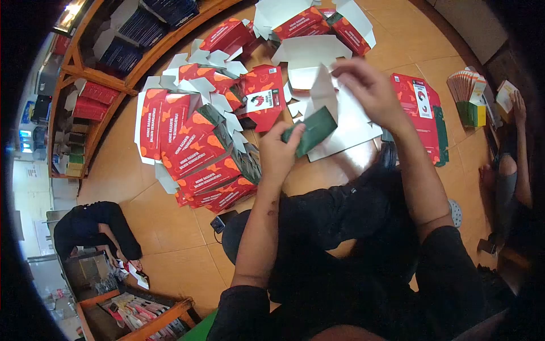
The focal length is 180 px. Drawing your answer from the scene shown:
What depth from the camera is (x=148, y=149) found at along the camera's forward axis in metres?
0.331

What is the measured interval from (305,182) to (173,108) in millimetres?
458

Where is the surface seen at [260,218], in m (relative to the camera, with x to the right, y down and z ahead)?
(-0.036, 0.090, 0.333)

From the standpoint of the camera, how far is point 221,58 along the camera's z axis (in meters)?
0.461

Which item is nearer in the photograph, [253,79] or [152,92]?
[152,92]

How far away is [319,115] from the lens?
325 mm

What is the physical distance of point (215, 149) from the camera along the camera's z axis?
1.227 feet

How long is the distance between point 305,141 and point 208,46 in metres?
0.491

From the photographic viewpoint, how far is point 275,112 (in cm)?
51.9

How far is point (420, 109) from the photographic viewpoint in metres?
0.473

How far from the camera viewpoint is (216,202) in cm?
47.5

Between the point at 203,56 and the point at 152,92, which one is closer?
the point at 152,92

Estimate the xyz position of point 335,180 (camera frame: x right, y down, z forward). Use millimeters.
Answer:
(195, 27, 575)

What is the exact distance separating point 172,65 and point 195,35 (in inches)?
26.10

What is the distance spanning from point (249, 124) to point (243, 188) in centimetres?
24.3

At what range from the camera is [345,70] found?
0.716 feet

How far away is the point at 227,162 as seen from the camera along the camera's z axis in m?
0.392

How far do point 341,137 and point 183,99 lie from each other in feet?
1.578

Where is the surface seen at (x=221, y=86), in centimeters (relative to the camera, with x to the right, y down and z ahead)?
(-15.5, -23.3, 41.9)

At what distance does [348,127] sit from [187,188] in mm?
521
